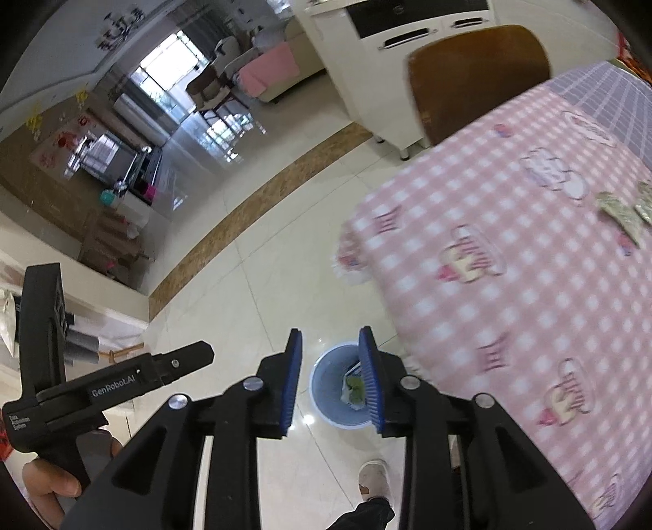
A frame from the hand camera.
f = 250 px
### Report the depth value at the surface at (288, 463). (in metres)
0.82 m

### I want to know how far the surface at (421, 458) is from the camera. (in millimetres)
47 mm

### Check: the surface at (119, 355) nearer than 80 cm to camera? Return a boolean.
False

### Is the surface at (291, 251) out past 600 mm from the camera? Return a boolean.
True

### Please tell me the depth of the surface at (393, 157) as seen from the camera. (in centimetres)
122 cm

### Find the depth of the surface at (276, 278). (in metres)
1.20 m

